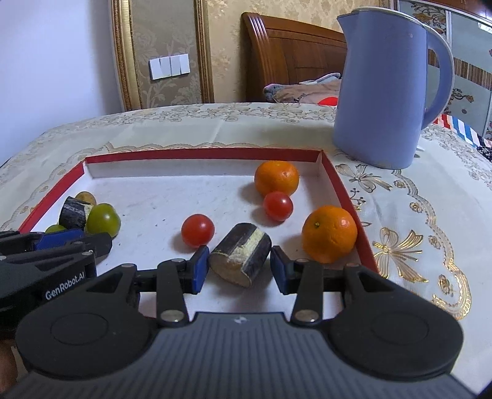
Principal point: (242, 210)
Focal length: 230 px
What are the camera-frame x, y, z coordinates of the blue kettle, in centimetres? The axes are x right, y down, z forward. (19.4, -10.5, 25.6)
